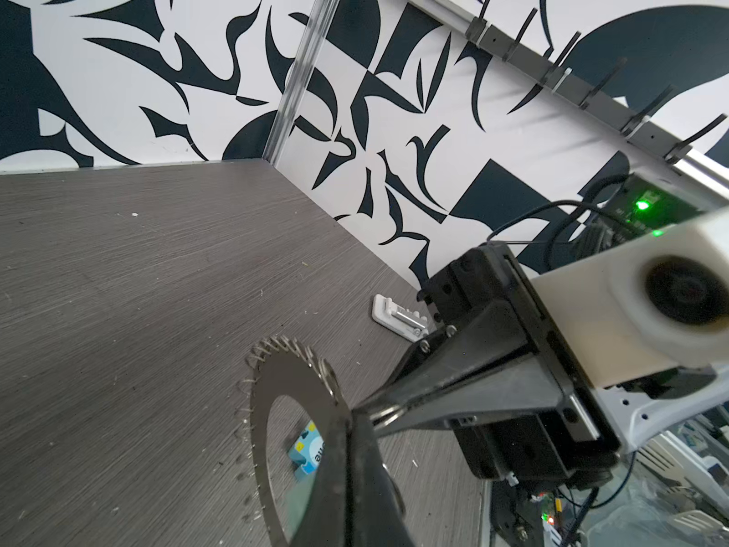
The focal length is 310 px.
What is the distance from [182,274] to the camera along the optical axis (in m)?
0.398

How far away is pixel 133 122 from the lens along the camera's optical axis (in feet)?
1.578

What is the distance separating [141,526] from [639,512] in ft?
2.421

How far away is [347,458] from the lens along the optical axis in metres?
0.076

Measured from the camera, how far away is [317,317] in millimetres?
477

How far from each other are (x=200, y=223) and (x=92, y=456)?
0.331 meters

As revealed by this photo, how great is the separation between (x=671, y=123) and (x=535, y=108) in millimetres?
200

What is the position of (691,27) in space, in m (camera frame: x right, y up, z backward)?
(0.491, 0.348, -0.474)

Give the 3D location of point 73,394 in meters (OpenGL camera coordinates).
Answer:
(-0.254, -0.099, -0.255)

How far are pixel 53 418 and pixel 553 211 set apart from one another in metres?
0.761

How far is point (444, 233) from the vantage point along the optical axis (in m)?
0.712

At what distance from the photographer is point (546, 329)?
0.141 m

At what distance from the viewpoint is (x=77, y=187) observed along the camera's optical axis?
401 mm

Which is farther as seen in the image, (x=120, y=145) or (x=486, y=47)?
(x=486, y=47)

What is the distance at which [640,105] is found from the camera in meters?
0.523

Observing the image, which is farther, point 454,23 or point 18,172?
point 454,23
